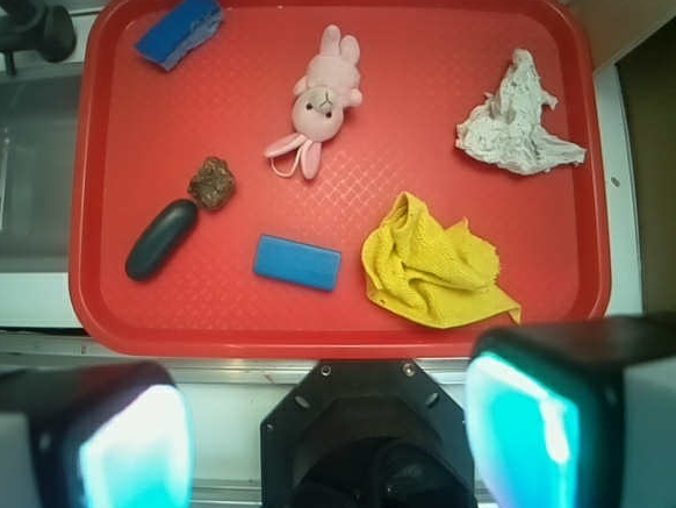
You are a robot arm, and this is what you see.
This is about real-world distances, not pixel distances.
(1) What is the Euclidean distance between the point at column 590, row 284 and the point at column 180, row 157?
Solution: 0.321 meters.
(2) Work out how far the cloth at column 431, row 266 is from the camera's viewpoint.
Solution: 0.251 meters.
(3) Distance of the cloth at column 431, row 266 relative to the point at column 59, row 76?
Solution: 0.335 meters.
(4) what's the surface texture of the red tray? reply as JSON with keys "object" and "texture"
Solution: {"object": "red tray", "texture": "fine embossed crosshatch"}
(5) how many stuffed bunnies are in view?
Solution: There is one stuffed bunny.
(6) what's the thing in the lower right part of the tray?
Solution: a crumpled yellow cloth
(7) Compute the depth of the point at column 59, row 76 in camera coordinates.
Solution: 0.295 meters.
